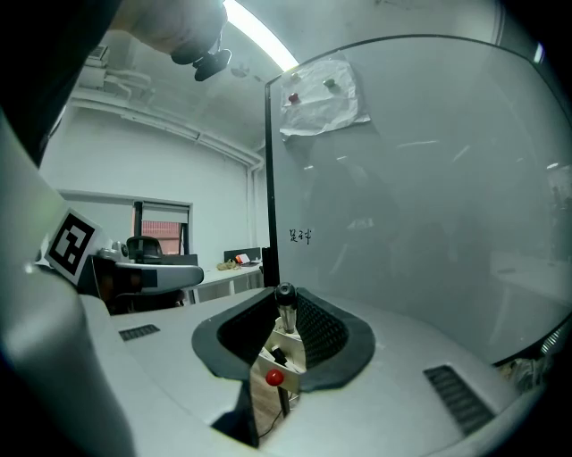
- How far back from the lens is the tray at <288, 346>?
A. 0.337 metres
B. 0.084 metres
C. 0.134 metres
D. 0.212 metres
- D
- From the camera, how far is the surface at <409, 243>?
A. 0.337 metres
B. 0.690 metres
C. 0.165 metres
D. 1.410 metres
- C
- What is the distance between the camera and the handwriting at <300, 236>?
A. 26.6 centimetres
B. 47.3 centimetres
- A
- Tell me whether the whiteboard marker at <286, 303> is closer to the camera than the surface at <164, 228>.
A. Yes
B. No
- A
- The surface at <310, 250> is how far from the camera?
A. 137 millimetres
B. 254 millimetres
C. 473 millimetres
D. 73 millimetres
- B
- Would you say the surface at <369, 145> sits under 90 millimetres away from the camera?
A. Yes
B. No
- B
